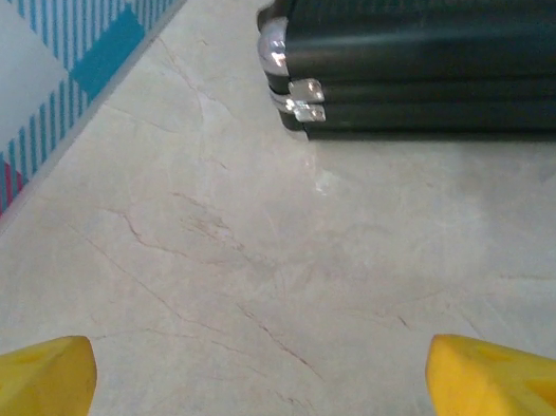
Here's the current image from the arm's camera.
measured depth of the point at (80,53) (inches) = 13.2
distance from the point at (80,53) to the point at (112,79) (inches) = 1.5
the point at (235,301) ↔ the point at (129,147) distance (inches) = 4.9
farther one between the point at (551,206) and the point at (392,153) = point at (392,153)
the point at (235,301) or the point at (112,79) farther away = point at (112,79)
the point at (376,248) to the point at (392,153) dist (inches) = 2.0
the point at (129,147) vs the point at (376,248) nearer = point at (376,248)
